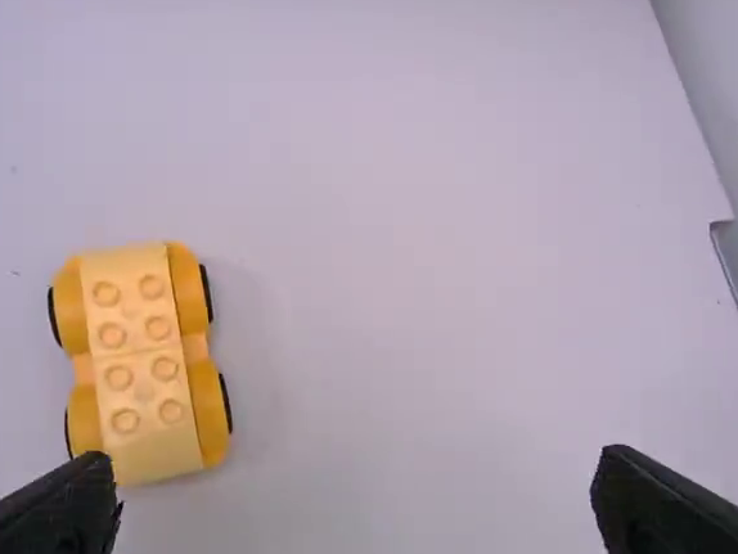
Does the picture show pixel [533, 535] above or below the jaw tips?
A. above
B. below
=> B.
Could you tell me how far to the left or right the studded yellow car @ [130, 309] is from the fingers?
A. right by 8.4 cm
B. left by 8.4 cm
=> B.
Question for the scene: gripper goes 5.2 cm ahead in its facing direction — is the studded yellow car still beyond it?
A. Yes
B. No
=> A.
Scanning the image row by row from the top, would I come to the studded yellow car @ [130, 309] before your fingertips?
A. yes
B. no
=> A.
